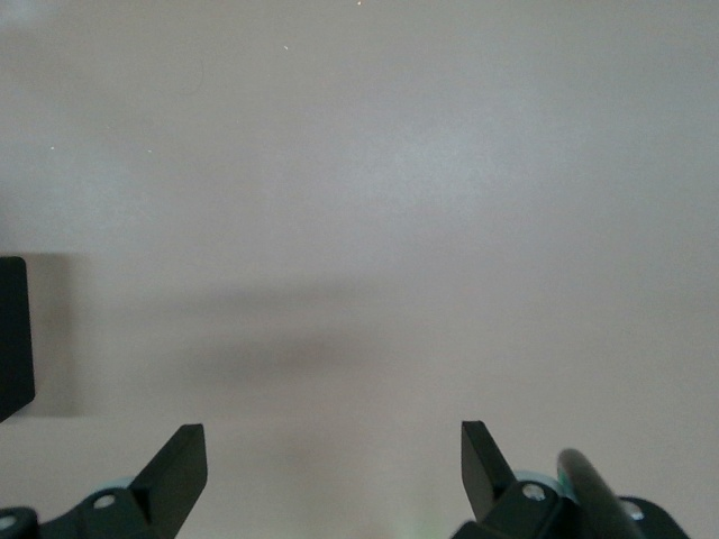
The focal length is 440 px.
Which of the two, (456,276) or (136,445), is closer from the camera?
(456,276)

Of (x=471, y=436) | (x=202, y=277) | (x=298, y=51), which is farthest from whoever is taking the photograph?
(x=202, y=277)

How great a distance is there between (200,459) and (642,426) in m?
0.718

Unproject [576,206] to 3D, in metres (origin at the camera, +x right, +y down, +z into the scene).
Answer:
(0.304, -0.092, 0.612)

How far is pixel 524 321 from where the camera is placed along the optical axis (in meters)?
0.635

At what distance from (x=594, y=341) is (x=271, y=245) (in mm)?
495

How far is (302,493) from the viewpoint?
0.677 meters

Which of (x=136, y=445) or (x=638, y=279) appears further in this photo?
(x=136, y=445)

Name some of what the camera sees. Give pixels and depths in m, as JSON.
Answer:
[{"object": "box", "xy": [11, 336], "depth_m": 0.599}]

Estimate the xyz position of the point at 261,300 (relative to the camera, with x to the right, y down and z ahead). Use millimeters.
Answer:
(-148, 43, 637)

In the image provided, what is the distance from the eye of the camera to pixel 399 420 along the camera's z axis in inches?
25.91

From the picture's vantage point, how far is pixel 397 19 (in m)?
0.583

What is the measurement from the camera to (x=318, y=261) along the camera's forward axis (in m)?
0.628

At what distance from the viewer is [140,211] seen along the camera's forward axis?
623 mm

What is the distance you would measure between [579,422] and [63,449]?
0.797m

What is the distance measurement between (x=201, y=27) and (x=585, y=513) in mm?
681

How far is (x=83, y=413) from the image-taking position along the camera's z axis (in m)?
0.665

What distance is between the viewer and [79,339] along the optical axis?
0.649 metres
